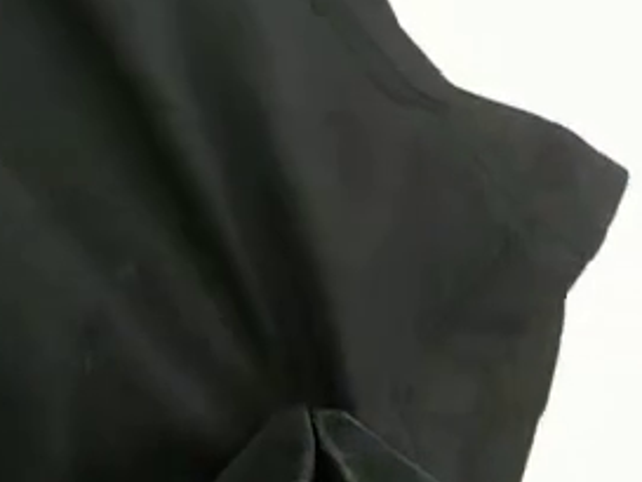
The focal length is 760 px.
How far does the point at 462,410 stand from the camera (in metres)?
0.137

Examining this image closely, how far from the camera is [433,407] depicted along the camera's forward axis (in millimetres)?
135

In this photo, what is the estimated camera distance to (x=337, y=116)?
0.140m

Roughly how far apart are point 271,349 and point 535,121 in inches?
2.96

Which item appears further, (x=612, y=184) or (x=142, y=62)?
(x=612, y=184)

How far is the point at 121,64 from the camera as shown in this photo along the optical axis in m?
0.118

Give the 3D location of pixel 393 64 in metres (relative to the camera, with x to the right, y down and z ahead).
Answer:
(0.013, -0.033, 0.149)

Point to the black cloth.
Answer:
[288,391]

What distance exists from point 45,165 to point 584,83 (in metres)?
0.118

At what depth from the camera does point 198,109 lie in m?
0.125

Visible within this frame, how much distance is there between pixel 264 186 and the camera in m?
0.128

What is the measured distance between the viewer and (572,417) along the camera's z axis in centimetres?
14.8

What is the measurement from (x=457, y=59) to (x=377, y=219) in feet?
0.126

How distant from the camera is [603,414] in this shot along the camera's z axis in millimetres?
152

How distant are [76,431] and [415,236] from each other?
2.78 inches

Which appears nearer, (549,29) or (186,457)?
(186,457)

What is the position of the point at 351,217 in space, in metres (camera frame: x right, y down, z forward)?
(0.005, -0.004, 0.136)
